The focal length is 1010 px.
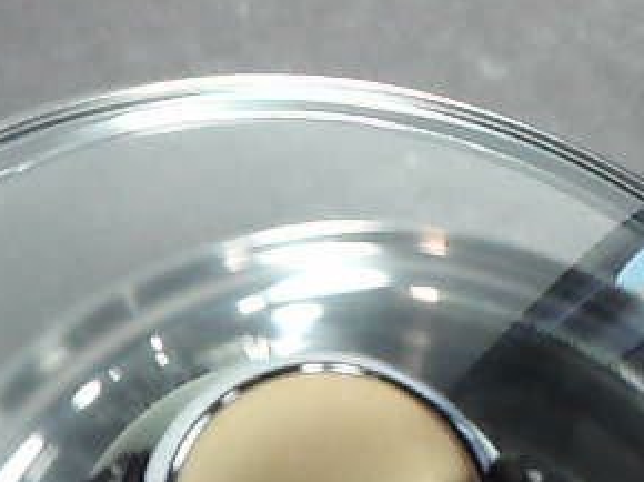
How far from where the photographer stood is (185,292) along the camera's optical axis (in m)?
0.19

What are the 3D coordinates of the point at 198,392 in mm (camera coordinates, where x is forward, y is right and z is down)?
(129, -16, 19)

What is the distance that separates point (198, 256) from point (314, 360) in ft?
0.25

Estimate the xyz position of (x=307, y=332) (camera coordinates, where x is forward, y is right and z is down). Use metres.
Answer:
(0.187, -0.003, 0.017)

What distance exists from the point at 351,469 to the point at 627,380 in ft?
0.28

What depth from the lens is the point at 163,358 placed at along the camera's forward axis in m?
0.18

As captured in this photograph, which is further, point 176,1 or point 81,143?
point 176,1

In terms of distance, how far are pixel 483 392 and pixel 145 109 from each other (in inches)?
3.39

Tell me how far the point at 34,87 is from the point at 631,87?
30.5 centimetres

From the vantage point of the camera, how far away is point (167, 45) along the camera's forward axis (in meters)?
0.54

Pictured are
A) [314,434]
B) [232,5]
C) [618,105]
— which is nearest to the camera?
[314,434]

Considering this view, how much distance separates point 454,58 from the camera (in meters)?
0.53

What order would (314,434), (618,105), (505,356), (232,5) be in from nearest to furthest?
1. (314,434)
2. (505,356)
3. (618,105)
4. (232,5)

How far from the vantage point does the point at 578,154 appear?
20.4cm

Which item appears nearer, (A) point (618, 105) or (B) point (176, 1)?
(A) point (618, 105)

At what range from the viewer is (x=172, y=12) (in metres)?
0.55

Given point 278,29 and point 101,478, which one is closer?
point 101,478

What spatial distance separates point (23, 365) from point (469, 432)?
0.10 meters

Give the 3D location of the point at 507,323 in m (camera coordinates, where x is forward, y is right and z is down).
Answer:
(0.187, 0.035, 0.015)

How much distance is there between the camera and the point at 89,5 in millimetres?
555

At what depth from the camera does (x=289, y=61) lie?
0.53 m

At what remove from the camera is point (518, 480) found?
0.12 meters

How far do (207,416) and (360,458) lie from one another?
1.9cm
